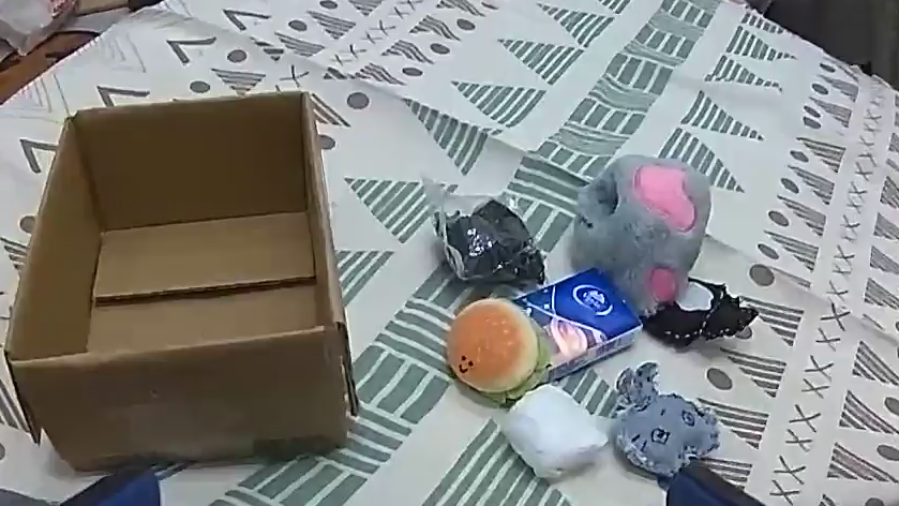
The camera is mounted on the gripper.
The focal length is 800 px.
If a strip of tape covers one side edge of the picture far enough to hide the grey paw plush seen at <645, 217> but not the burger plush seen at <497, 347>, which edge is it on: left or right?
right
If every pixel's x were replaced by width minus x, which side would the empty cardboard box seen at <184, 281> land on, left or right?
right
If a waterline drawn on the image rose steadily from its bottom edge, which of the grey paw plush seen at <645, 217> or the blue tissue pack seen at <581, 321> would it reach first?
the blue tissue pack
If objects in the photo were listed from top to bottom, which of the grey paw plush seen at <645, 217> or the blue tissue pack seen at <581, 321> would come later?
the blue tissue pack
If the photo were flipped horizontally, which side would the grey paw plush seen at <645, 217> be on, left or right?
left
